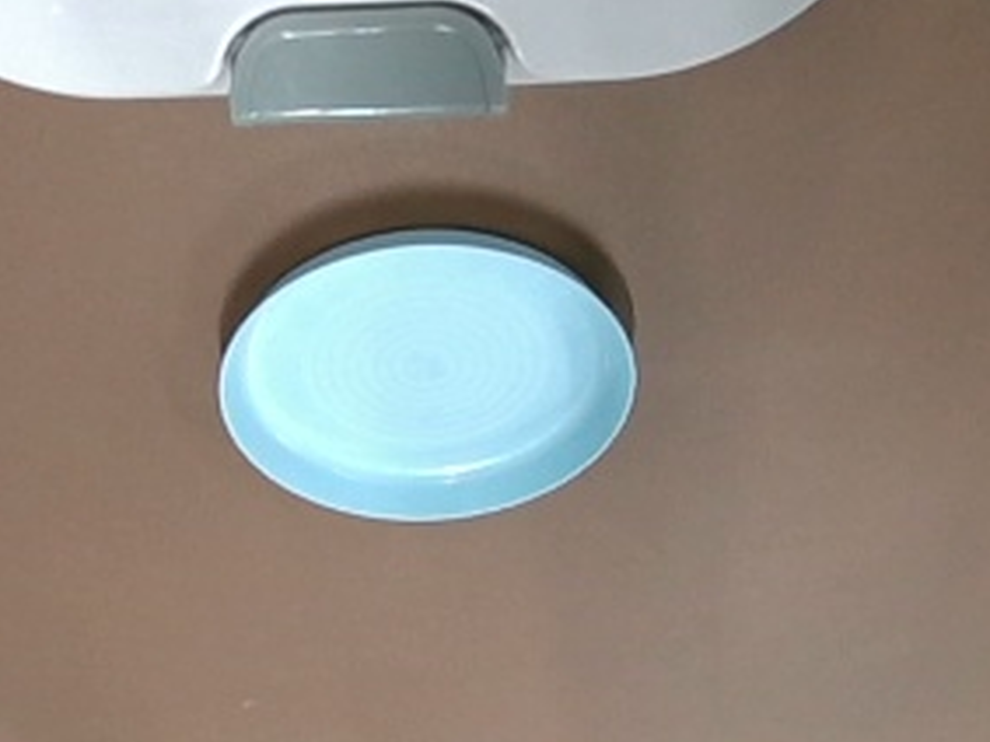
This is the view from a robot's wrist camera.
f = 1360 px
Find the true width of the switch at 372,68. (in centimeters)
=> 2.5
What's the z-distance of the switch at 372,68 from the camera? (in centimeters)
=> 31.1
